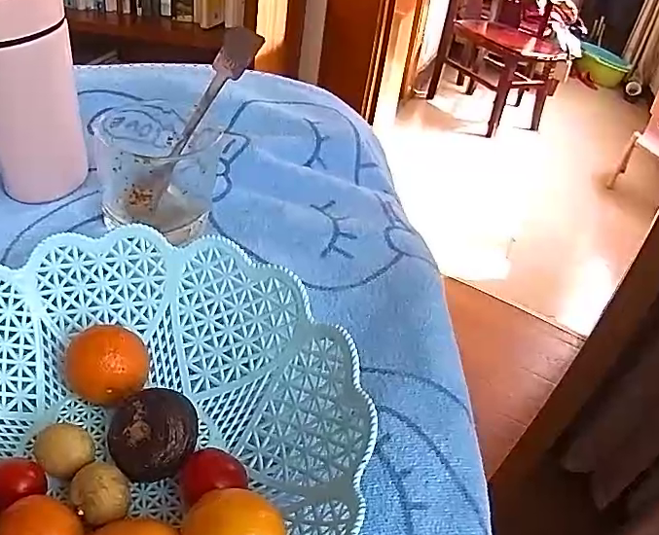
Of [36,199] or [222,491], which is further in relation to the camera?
[36,199]

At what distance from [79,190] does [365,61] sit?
103.7cm

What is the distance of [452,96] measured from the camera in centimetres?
275.3

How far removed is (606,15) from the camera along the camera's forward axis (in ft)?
12.60

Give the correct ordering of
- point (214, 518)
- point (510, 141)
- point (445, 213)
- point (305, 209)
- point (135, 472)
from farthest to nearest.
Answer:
1. point (510, 141)
2. point (445, 213)
3. point (305, 209)
4. point (135, 472)
5. point (214, 518)

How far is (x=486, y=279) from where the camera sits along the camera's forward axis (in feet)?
5.56

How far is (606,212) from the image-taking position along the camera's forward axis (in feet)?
7.24

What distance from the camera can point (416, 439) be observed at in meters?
0.26

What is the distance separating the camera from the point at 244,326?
28.4 centimetres

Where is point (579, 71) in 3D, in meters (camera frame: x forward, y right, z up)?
(3.720, 1.723, 1.414)

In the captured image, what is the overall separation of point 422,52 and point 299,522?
263.3 cm

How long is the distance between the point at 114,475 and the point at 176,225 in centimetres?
17.5

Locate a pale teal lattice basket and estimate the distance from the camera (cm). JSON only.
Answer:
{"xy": [36, 327], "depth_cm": 27.2}

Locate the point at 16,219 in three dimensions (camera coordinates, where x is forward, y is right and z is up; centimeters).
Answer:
(36.4, -20.6, 4.1)

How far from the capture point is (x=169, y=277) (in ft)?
0.95

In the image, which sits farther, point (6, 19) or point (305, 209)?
point (305, 209)

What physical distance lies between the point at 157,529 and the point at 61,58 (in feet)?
0.95

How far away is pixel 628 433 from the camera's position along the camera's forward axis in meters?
0.99
